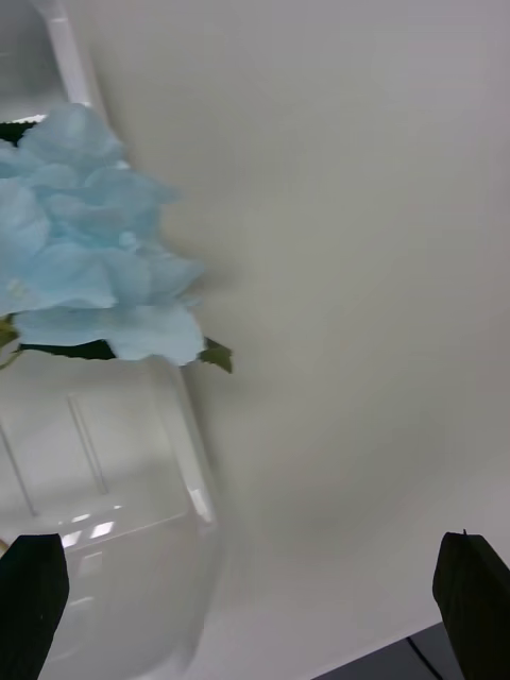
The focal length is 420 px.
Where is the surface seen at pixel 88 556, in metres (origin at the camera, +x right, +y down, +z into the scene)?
(-0.111, 0.146, 0.279)

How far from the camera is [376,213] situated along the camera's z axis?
1.003ft

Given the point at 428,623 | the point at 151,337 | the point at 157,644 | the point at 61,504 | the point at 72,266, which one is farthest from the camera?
the point at 428,623

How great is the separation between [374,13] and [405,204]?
0.133 m

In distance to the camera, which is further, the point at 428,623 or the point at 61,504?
the point at 428,623

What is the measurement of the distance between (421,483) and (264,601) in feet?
0.520

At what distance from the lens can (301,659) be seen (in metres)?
0.342

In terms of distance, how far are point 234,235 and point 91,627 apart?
25.1 centimetres

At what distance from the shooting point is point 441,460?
13.34 inches

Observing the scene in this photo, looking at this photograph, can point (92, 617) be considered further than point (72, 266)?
Yes

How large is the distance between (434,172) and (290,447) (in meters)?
0.233

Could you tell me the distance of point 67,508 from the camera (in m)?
0.289

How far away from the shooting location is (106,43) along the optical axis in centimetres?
26.5

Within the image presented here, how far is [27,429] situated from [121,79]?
0.790 ft

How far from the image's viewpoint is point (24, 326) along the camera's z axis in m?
0.137

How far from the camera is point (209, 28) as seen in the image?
0.896ft

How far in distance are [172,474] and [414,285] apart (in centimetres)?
22.9

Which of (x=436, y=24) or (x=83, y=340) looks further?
(x=436, y=24)

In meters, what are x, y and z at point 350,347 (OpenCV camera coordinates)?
(0.073, 0.006, 0.315)

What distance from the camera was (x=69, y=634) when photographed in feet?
0.732

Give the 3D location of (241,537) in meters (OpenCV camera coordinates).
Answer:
(-0.009, 0.152, 0.321)

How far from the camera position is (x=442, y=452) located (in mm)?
338

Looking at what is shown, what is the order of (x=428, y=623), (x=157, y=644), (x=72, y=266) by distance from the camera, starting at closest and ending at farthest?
(x=72, y=266), (x=157, y=644), (x=428, y=623)
